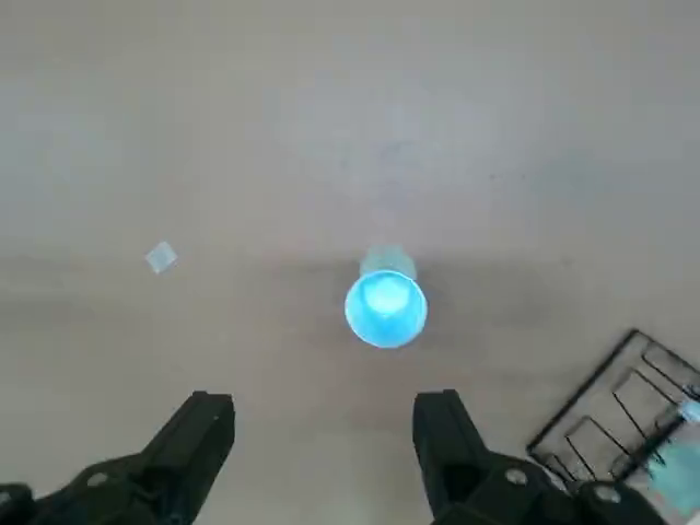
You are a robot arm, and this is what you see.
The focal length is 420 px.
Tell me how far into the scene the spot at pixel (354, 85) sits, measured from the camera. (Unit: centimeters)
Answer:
approx. 52.6 cm
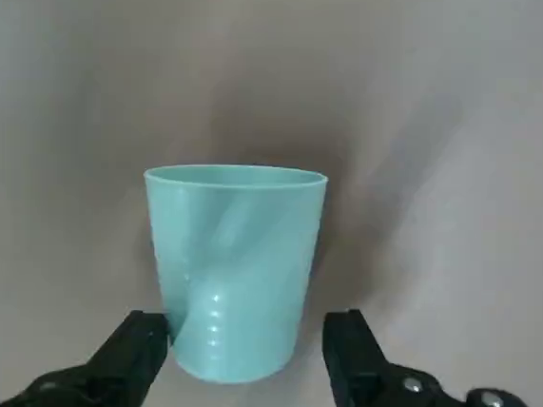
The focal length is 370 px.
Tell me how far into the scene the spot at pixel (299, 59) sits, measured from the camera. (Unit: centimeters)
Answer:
approx. 18.3 cm
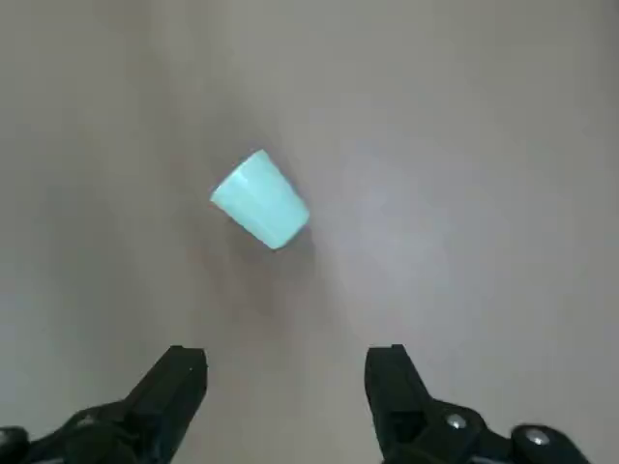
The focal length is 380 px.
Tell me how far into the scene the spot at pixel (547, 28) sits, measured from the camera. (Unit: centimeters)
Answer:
approx. 39.7 cm
